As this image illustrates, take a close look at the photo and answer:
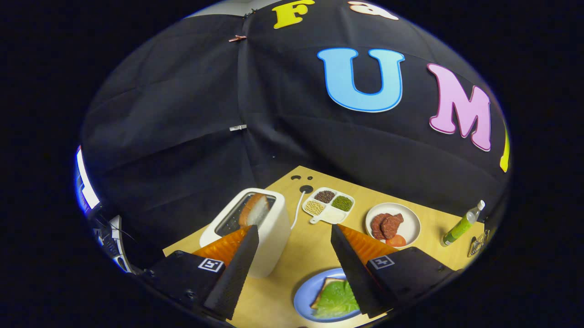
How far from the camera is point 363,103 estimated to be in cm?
44.6

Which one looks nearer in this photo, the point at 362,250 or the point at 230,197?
the point at 362,250

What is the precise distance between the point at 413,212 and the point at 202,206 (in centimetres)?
102.7

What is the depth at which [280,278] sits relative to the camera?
0.27m

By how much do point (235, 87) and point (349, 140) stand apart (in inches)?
27.85

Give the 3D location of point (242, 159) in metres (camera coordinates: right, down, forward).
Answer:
(-0.330, -0.077, 0.877)

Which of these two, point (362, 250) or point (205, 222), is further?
point (205, 222)

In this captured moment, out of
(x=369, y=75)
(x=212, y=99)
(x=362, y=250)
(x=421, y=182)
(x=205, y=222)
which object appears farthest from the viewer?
(x=205, y=222)

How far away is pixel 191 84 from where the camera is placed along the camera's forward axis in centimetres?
48.4

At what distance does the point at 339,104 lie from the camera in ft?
1.65

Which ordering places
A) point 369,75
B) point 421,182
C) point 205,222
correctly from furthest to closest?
point 205,222
point 421,182
point 369,75

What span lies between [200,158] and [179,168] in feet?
0.43

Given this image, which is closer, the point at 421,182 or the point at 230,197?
the point at 421,182

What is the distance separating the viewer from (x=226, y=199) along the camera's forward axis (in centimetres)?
85.9

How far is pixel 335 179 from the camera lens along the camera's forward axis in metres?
0.64

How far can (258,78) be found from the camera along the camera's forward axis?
65.1cm

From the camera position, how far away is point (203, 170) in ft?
2.33

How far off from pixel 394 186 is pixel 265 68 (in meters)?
0.89

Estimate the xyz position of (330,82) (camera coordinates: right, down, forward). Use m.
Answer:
(0.131, -0.386, 0.470)

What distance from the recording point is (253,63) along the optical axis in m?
0.60

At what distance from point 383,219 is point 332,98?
20.71 inches

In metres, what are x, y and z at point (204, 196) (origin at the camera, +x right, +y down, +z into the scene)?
(-0.537, 0.178, 0.747)

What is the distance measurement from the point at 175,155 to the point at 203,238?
59.8 cm
